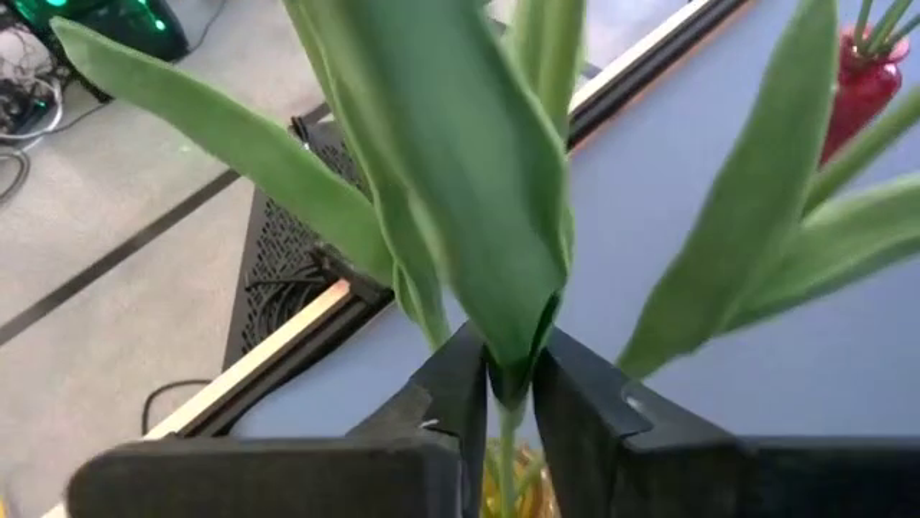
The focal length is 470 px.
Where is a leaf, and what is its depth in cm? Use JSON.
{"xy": [752, 209], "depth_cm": 7.9}
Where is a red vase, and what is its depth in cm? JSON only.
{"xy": [867, 78], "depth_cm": 26.2}
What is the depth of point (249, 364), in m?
0.321
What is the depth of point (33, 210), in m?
1.700
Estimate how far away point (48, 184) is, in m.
1.763
